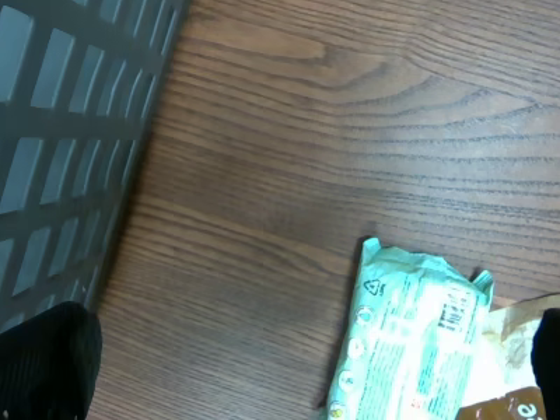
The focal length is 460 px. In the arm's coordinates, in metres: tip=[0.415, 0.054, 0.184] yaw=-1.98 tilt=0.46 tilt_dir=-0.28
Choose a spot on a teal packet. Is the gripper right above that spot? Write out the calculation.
Teal packet: pixel (417, 314)
Spot straight below the gripper: (327, 224)
Gap right in the picture ≈ 0.052 m
Gap up in the picture ≈ -0.047 m
Picture right, in the arm's axes = (cos(yaw), sin(yaw)) = (cos(-1.98), sin(-1.98)) = (-0.398, -0.917)
Picture up, in the arm's axes = (-sin(yaw), cos(yaw)) = (0.917, -0.398)
Move = gap right × picture right + gap up × picture up = 0.052 × (-0.398, -0.917) + (-0.047) × (0.917, -0.398) = (-0.064, -0.029) m
Target = tip + move = (0.415, 0.054) + (-0.064, -0.029) = (0.351, 0.025) m
Length of the move = √((-0.064)² + (-0.029)²) = 0.070 m
Lined up (within 0.02 m)? 0.070 ≥ 0.02, so no
